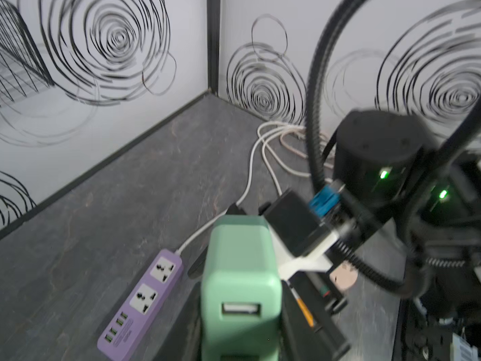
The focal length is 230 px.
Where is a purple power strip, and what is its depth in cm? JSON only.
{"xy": [119, 339], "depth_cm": 34.7}
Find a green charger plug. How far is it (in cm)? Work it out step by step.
Pixel: (242, 283)
Endpoints: (201, 288), (281, 288)
Apparent size = 281 - 201 = 80 px
Physical size ≈ 2.6 cm
Distance = focal length · physical size / apparent size = 230 · 2.6 / 80 = 7.5 cm
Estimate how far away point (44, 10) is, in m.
0.397
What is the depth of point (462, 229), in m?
0.190
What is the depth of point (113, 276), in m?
0.427
